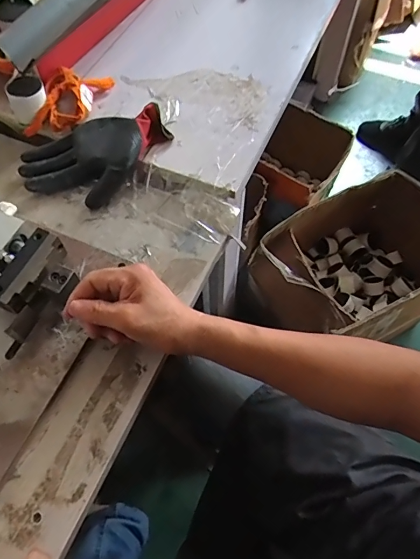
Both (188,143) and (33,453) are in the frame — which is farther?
(188,143)

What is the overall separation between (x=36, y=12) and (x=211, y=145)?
0.306 meters

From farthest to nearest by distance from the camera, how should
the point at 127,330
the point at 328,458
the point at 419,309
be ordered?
the point at 419,309 → the point at 328,458 → the point at 127,330

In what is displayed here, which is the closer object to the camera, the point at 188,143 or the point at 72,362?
the point at 72,362

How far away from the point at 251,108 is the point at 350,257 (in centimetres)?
72.7

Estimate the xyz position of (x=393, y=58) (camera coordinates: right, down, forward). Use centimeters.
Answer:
(85.8, -103.7, 193.9)

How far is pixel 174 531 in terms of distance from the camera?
94.9cm

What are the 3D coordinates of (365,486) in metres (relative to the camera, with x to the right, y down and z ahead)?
(0.183, 0.243, 0.486)

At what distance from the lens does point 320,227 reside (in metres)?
1.192

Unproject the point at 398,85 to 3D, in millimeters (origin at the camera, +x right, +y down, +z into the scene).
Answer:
(811, -836, 1780)

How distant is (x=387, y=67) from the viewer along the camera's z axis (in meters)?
1.815

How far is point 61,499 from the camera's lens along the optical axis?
393 mm

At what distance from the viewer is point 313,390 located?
1.396ft

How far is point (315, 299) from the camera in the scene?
0.901m

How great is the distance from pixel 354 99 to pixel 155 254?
5.313ft

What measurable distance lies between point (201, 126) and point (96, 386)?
0.387m

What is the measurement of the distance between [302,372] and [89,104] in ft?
1.586

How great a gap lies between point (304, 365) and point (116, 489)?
75.4 centimetres

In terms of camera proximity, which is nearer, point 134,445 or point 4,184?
point 4,184

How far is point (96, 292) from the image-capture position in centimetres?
42.2

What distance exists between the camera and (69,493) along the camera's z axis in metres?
0.395

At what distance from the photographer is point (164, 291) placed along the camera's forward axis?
42.1cm

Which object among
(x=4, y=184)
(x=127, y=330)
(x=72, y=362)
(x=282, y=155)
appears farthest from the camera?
(x=282, y=155)
